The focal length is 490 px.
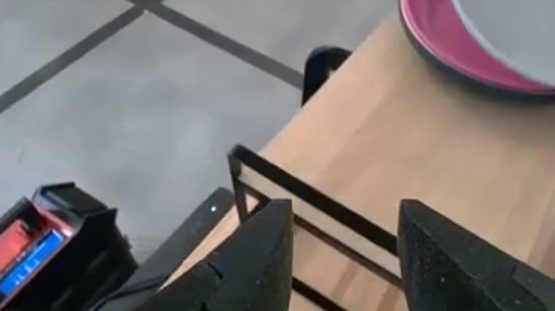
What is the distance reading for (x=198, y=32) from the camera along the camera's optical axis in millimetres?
1981

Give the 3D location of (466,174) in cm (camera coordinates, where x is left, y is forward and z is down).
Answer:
(-13.9, 35.2, 1.4)

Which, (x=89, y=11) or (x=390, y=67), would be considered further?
(x=89, y=11)

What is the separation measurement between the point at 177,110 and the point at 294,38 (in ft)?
1.857

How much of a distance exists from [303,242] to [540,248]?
0.778 feet

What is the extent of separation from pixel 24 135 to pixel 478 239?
1810 mm

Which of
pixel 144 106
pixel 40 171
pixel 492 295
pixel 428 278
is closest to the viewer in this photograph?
pixel 492 295

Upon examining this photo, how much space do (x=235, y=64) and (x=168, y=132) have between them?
39.2 centimetres

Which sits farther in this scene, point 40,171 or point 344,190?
point 40,171

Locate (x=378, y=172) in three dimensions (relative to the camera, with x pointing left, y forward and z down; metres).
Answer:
(-0.074, 0.354, 0.012)

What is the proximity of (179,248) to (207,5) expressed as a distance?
1.459 metres

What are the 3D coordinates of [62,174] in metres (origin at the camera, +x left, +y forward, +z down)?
(0.667, 1.569, 0.057)

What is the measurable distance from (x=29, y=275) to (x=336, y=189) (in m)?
0.809

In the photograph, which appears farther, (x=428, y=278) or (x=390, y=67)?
(x=390, y=67)

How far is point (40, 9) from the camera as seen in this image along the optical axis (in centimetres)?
206.7

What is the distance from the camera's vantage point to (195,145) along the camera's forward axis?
5.359 feet

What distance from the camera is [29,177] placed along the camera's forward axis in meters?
1.562

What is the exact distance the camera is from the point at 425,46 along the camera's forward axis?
38.9cm

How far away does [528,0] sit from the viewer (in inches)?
14.78

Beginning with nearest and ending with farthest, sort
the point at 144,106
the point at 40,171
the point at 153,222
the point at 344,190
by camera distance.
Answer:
the point at 344,190
the point at 153,222
the point at 40,171
the point at 144,106

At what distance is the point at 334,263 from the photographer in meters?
0.469

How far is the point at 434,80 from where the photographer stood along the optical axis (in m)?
0.408

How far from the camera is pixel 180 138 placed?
165.2cm
